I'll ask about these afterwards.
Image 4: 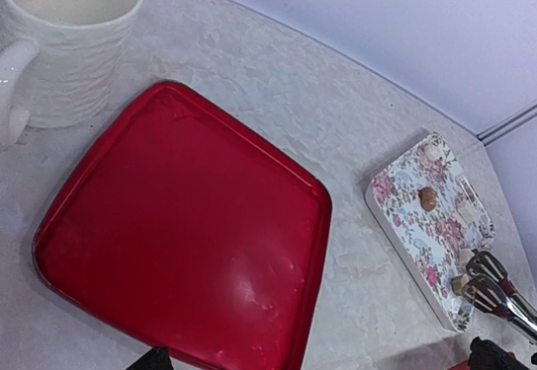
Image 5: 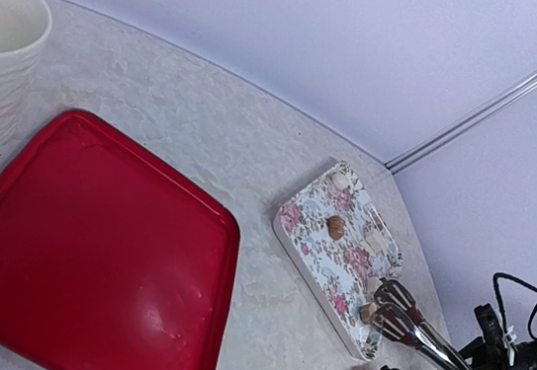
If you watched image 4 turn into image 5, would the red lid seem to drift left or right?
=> left
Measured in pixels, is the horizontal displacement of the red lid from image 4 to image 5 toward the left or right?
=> left
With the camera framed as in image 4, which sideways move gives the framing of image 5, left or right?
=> right
